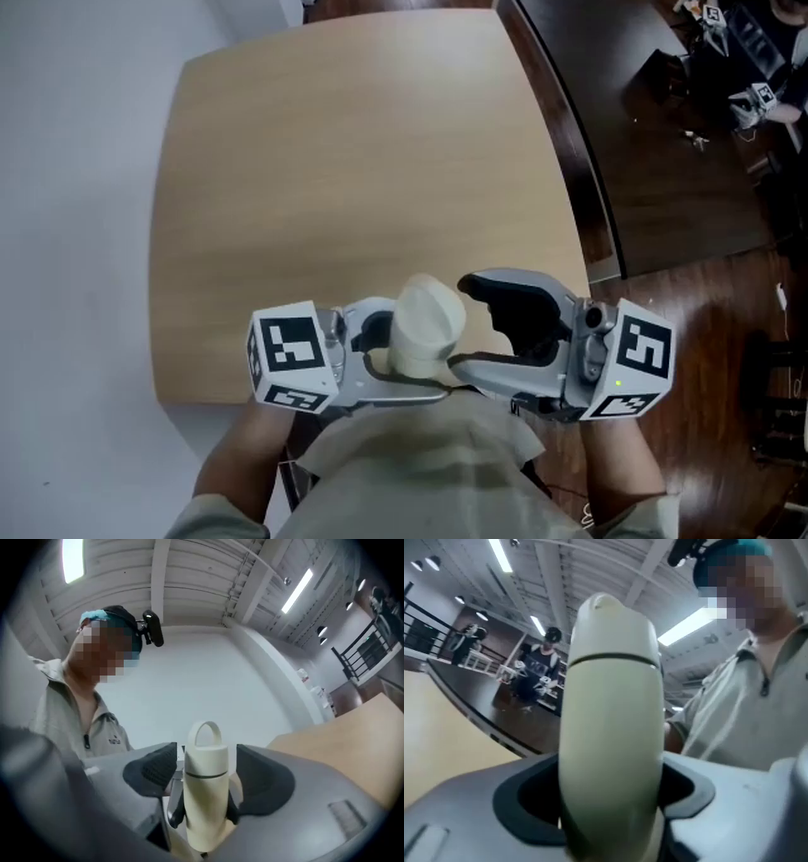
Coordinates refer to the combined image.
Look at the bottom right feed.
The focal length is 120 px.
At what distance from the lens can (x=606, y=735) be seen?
2.41 inches

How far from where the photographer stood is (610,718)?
61 millimetres

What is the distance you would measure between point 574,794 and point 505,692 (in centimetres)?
100.1

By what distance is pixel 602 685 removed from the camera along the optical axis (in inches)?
2.41

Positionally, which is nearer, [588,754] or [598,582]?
[588,754]

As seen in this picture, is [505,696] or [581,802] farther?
[505,696]

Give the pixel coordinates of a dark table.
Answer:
(509,711)

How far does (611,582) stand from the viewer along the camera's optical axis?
4.822 ft

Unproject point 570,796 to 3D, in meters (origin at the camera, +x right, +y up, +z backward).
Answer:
(-0.022, -0.060, -0.065)

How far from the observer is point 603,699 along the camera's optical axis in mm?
61

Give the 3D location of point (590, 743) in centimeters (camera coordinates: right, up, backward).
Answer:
(-0.8, -2.2, -6.2)

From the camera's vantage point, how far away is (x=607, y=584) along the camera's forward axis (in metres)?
1.53

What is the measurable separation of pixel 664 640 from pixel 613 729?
6.183ft

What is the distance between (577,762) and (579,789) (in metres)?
0.02

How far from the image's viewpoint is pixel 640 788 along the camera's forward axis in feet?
0.21

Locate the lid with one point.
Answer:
(616, 623)

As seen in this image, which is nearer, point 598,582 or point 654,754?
point 654,754

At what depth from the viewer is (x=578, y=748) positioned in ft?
0.21

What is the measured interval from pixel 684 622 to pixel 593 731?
5.233 feet
